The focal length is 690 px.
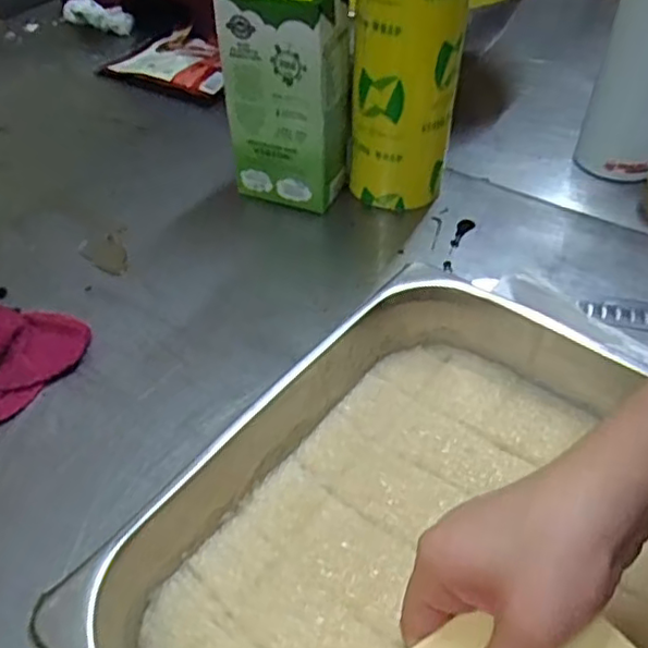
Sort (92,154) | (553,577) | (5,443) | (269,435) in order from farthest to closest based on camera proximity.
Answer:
(92,154) > (5,443) > (269,435) > (553,577)

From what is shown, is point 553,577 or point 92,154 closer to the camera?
point 553,577

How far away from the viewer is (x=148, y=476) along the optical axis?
1.425 feet

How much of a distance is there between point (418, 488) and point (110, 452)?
198 millimetres

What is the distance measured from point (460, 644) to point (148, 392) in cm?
26.8

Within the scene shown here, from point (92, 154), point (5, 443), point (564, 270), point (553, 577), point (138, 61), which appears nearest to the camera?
point (553, 577)

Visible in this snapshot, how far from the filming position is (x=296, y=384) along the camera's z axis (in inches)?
16.01

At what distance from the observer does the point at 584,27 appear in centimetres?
103.5

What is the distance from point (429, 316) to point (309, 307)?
0.12 meters

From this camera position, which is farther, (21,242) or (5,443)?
(21,242)

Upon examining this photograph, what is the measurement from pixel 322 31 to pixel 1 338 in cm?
32.9

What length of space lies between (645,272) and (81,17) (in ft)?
2.47

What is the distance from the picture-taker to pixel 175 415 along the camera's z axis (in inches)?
18.57

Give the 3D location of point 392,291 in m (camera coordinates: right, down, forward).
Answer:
(0.045, -0.022, 0.458)

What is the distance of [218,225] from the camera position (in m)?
0.63

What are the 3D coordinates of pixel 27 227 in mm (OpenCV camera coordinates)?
(-269, -88, 608)

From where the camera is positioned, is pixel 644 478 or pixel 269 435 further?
pixel 269 435

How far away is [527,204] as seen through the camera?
0.67m

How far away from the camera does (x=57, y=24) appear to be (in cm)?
92.3

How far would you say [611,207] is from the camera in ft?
2.24

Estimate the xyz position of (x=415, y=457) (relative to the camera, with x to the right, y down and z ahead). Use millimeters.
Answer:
(54, 80, 425)

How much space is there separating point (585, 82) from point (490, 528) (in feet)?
2.47

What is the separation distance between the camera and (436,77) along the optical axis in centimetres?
55.6
